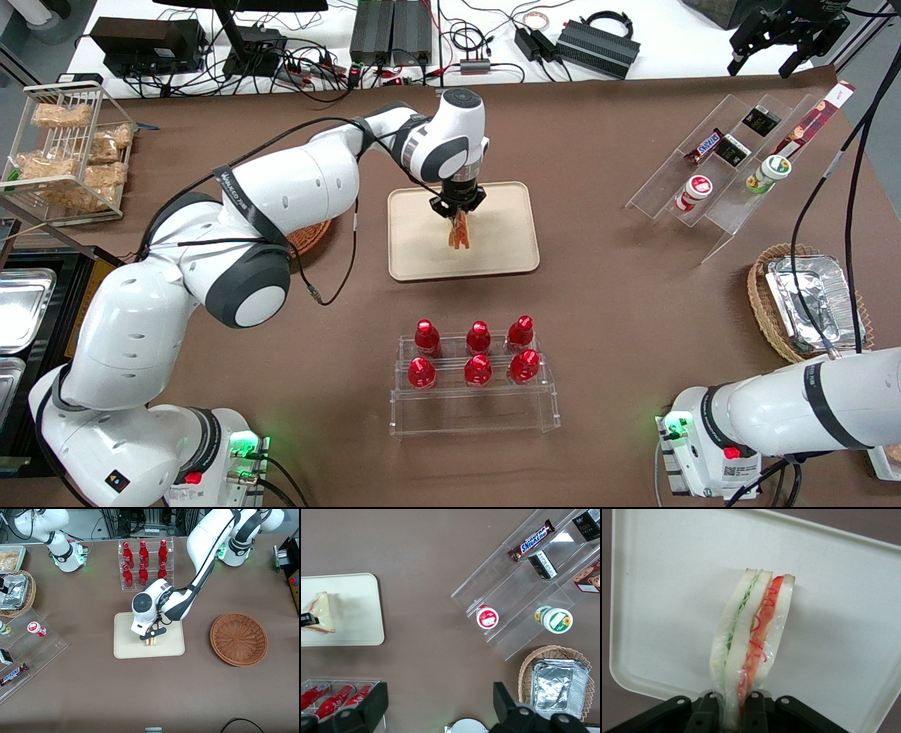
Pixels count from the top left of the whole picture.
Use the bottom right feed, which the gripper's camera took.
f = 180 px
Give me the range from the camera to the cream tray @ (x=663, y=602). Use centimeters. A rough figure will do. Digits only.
23
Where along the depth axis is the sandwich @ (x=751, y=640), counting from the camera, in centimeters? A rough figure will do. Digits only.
14
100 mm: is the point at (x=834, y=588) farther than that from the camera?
Yes.
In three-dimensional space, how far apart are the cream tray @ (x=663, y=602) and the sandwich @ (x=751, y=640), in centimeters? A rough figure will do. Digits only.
15
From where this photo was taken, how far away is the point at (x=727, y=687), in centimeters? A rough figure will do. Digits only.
12
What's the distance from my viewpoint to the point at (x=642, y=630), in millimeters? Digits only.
242
